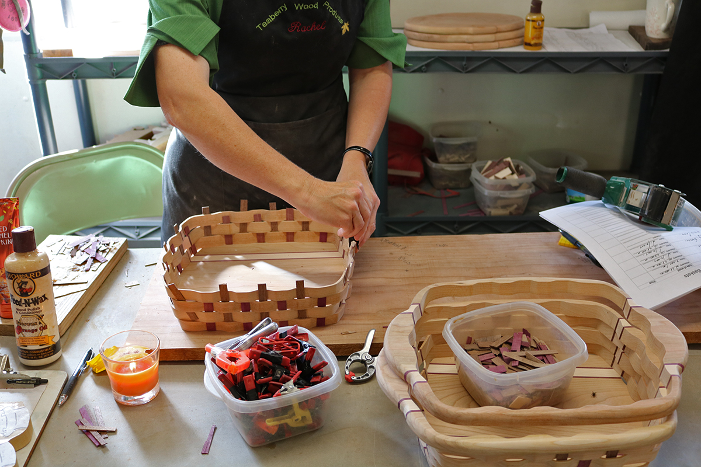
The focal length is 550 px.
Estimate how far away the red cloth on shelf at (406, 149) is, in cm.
270.7
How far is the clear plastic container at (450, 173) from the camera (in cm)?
269.3
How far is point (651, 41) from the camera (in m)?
2.17
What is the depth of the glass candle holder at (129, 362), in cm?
80.8
